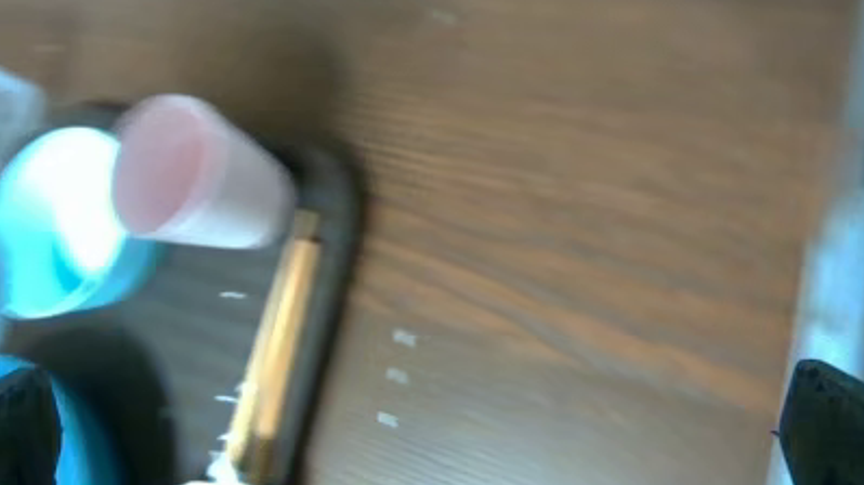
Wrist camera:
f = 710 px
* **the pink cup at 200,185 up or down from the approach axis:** down
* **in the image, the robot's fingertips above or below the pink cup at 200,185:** below
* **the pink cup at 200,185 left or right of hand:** left
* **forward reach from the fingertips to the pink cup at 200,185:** 25 centimeters
